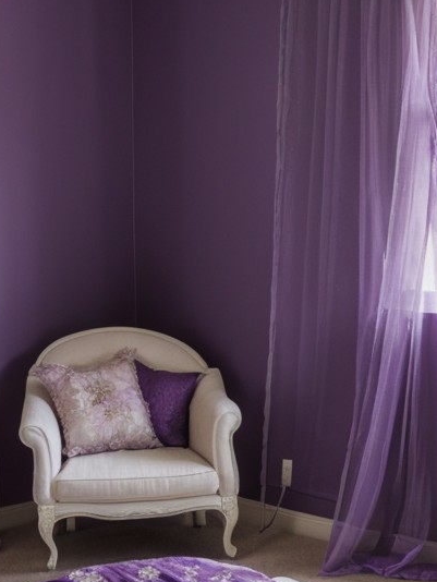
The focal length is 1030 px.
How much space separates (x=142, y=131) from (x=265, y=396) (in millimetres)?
1387

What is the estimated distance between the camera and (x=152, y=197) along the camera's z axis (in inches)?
189

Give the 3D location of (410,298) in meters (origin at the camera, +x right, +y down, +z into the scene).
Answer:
(0.69, 0.03, 3.69)

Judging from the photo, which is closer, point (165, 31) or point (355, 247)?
point (355, 247)

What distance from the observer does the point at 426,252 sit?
3670 millimetres

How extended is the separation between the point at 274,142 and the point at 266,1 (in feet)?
1.87

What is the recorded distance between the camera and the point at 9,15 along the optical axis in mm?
4316

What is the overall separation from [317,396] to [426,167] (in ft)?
3.31

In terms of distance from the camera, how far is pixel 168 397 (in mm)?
4144

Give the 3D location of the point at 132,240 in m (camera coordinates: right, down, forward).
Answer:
(-0.40, -0.24, 4.88)

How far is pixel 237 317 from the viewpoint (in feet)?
14.7

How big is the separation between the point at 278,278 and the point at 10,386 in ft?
4.10

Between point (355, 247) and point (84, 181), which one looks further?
point (84, 181)

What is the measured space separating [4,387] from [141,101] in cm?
145

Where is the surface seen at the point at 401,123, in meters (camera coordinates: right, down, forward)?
(0.65, -0.60, 3.65)

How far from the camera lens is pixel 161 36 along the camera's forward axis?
4.68 meters

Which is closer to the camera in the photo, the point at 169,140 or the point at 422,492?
the point at 422,492

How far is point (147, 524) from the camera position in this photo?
440 centimetres

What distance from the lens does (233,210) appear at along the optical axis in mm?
4449

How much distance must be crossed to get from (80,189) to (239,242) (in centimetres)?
77

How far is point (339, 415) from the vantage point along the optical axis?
4.06m
